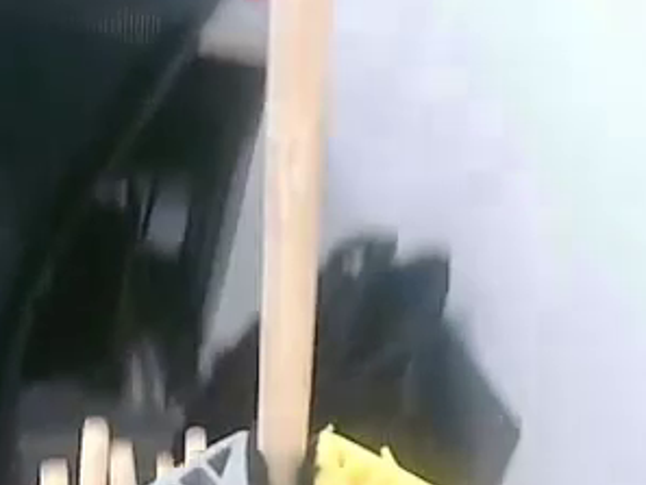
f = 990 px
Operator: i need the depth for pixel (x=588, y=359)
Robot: around 30.9 inches
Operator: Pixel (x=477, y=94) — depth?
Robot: around 34.1 inches
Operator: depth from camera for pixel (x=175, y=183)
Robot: around 23.3 inches
